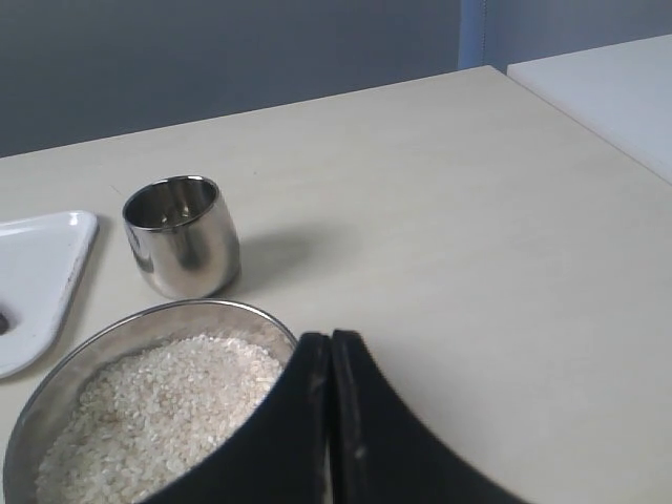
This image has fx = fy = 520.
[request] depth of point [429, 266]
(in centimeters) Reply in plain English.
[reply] Point [429, 266] sits about 39.4 cm away.
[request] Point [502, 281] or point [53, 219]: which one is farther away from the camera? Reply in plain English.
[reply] I think point [53, 219].
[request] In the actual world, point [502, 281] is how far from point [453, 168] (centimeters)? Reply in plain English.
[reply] Around 16.1 cm, point to point.
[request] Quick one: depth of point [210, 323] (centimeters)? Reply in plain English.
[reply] The depth is 29.9 cm.
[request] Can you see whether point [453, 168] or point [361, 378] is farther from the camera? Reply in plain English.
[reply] Point [453, 168] is farther.
